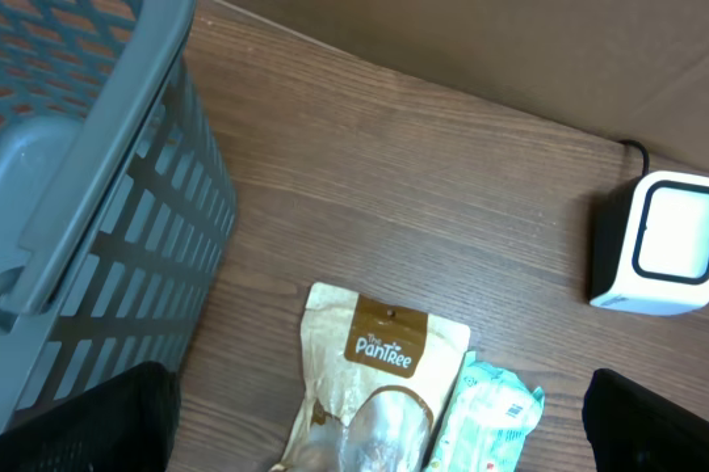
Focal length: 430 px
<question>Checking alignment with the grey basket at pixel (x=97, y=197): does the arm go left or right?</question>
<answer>Left, judging by the image.</answer>
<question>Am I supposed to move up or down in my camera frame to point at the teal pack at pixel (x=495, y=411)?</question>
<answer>Needs to go down.</answer>
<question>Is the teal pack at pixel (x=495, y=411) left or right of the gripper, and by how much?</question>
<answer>Approximately 10.3 cm to the right.</answer>
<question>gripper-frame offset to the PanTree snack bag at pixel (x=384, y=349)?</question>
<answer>Go 0.5 cm to the right, 17.7 cm down and 21.7 cm forward.</answer>
